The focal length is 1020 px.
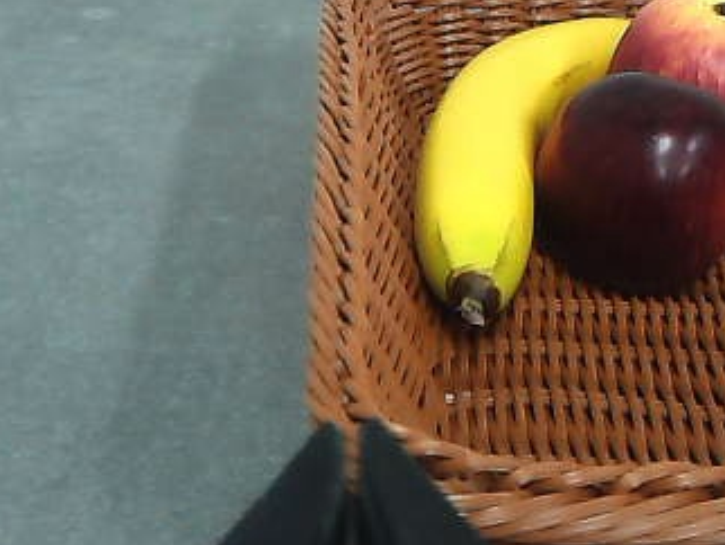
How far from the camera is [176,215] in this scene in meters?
0.377

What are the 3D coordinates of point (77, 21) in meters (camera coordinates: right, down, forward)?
(-0.147, -0.130, 0.521)

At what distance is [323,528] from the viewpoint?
0.097 meters

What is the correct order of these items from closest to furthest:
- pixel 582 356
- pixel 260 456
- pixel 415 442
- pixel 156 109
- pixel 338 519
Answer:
pixel 338 519 < pixel 415 442 < pixel 260 456 < pixel 582 356 < pixel 156 109

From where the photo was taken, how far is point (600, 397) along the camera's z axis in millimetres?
289

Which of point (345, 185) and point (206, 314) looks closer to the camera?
point (345, 185)

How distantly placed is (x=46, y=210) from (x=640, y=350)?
0.711ft

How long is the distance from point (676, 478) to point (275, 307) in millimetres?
165

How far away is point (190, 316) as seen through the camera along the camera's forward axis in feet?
1.080

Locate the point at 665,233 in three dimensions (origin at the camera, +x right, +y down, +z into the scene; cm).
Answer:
(8.9, -1.2, 30.2)

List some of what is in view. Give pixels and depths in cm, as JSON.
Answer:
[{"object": "dark maroon round fruit", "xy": [642, 179], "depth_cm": 29.8}, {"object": "yellow banana", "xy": [500, 156], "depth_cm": 31.7}, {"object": "brown woven wicker basket", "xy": [674, 361], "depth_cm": 30.3}]

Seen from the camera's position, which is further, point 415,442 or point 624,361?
point 624,361

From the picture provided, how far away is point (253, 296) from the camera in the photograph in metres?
0.339

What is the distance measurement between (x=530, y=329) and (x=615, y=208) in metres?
0.045

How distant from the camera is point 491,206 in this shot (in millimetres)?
298

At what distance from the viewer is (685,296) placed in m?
0.327

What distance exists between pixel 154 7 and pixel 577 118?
30.1cm

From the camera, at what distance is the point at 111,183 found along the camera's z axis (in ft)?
1.291
